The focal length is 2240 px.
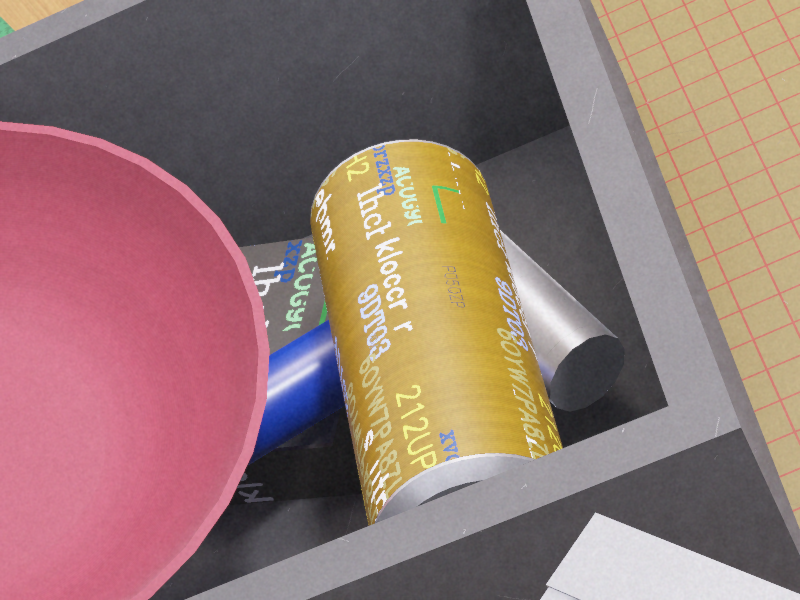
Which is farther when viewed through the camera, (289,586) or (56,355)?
(56,355)

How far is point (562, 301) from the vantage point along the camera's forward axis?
65.6 centimetres

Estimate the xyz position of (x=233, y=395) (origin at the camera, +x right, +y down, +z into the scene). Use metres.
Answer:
(-0.046, 0.026, 0.619)

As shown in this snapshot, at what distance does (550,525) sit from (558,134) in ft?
0.881

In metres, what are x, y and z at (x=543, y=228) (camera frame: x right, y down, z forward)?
(0.047, -0.023, 0.734)

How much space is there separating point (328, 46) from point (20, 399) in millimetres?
156

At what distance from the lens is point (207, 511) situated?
590mm

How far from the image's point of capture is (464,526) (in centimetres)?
51.4

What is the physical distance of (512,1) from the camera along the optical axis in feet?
2.361

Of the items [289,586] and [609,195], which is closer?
[289,586]

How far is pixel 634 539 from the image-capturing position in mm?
409

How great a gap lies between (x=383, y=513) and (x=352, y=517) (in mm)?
134

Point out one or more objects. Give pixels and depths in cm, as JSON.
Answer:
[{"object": "can", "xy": [426, 326], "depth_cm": 58.1}]

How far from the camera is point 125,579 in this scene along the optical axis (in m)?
0.601

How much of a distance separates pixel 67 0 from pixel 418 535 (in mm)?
470

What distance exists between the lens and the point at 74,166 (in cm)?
66.2

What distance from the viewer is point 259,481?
694mm
